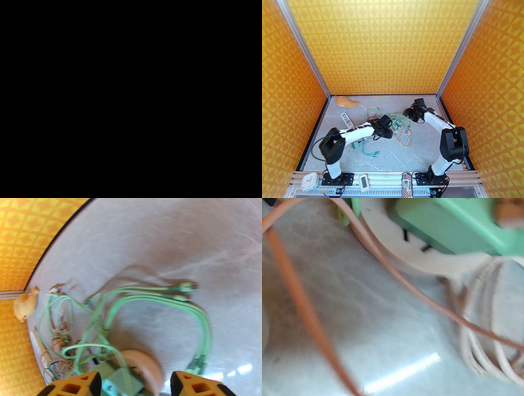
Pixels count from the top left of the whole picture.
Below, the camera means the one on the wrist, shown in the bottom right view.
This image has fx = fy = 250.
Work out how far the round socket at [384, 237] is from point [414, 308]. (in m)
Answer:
0.056
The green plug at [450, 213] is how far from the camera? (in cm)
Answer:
7.9
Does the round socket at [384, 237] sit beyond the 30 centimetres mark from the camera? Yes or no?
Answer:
No
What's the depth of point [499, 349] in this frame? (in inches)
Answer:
6.8
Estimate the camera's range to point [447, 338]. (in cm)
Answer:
16.7
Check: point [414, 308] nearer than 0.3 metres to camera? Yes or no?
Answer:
Yes
